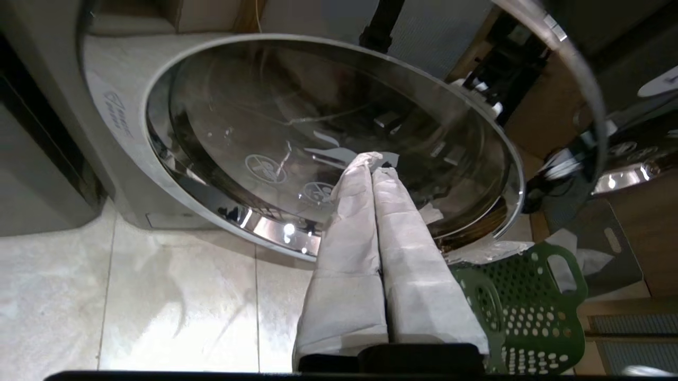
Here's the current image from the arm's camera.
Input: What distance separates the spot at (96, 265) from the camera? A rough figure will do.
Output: 847 millimetres
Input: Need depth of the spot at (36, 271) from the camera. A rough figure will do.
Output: 802 millimetres
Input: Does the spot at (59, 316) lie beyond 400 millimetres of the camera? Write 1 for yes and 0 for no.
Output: 1
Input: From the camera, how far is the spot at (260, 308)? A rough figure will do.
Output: 924 millimetres
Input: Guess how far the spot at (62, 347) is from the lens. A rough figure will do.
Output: 756 millimetres
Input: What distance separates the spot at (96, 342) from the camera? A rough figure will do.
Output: 778 millimetres
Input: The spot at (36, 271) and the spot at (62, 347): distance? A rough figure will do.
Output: 194 millimetres
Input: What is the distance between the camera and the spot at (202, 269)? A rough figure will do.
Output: 921 millimetres
